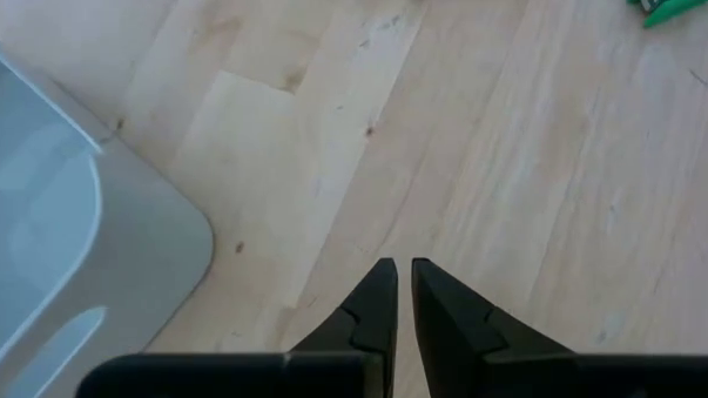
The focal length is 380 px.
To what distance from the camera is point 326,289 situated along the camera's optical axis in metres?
0.172

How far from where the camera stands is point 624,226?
0.160 metres

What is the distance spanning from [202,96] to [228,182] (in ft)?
0.170

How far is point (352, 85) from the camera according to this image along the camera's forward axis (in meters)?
0.195

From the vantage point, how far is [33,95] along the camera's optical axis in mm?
222

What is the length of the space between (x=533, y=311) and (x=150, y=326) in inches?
6.50

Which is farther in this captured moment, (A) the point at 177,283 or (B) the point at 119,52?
(B) the point at 119,52

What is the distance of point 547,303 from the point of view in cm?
15.7

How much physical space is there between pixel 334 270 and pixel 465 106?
3.96 inches

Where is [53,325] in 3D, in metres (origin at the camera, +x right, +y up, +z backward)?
(-0.085, -0.036, -0.109)

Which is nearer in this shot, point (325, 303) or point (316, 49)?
point (325, 303)

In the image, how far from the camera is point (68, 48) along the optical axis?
0.227 m

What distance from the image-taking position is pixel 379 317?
69 millimetres

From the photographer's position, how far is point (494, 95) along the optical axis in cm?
18.2

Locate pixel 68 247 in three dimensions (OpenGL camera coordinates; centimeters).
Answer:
(-14.6, -2.5, -19.7)

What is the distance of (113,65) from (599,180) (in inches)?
10.29

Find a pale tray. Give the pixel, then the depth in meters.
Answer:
(58, 248), 0.198 meters
